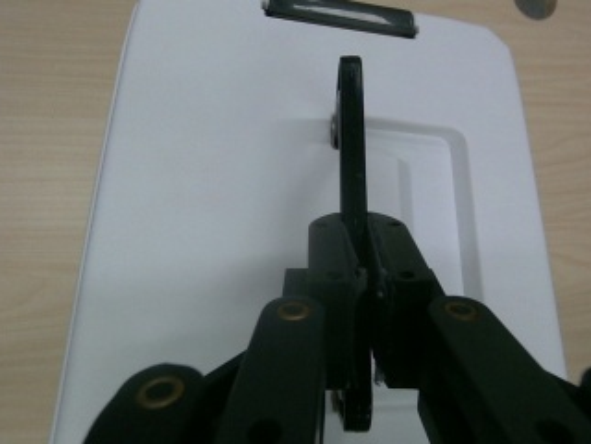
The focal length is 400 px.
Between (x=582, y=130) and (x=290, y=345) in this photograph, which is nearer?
(x=290, y=345)

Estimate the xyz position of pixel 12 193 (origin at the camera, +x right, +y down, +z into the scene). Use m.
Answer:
(-0.212, -0.021, 0.309)

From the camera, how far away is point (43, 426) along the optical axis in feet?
0.974

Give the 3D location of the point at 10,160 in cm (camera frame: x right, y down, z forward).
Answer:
(-21.4, -4.7, 31.1)

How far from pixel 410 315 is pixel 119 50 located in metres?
0.336

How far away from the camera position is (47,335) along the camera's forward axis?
302 millimetres

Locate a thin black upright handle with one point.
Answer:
(349, 121)

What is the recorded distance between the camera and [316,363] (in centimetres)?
5.9

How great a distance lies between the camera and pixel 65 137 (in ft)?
1.039

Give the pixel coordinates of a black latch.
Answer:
(340, 17)

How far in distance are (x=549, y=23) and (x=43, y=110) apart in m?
0.458

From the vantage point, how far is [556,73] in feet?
1.223

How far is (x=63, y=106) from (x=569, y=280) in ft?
1.516

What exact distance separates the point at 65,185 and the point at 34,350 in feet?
0.403

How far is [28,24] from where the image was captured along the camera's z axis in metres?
0.321

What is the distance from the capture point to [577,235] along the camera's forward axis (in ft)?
1.198

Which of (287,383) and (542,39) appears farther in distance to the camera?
(542,39)

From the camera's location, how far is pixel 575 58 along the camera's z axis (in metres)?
0.377

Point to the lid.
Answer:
(204,185)
